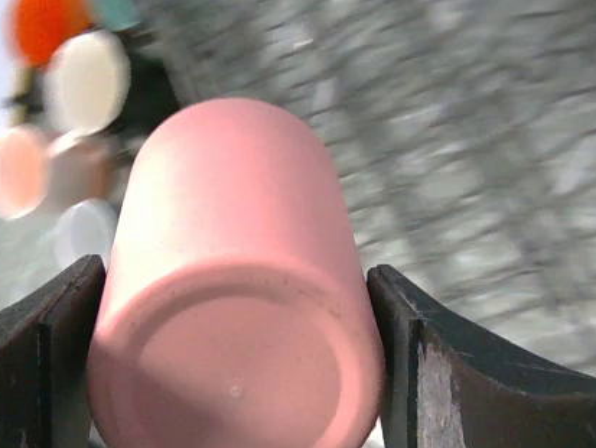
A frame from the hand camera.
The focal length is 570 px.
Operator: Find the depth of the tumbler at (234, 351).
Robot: 11.3 centimeters.
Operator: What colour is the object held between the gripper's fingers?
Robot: Pink
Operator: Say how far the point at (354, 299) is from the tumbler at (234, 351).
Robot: 2.6 centimeters.
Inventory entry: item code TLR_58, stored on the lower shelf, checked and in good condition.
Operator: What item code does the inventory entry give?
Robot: TLR_58
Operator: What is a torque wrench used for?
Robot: It is used to tighten nuts and bolts to a set torque.
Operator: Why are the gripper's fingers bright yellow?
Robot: They aren't yellow; the gripper's fingers are black.
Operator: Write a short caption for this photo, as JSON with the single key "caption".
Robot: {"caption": "A gripper holding an object above a blurry, patterned surface"}
